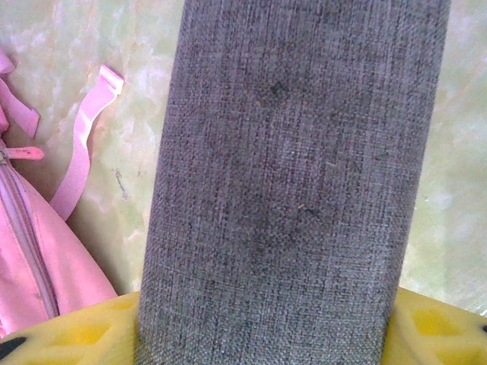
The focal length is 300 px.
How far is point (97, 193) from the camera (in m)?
0.25
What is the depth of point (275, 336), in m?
0.06
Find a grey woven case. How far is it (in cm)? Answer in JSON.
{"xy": [297, 168], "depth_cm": 6.4}
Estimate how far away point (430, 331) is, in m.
0.07
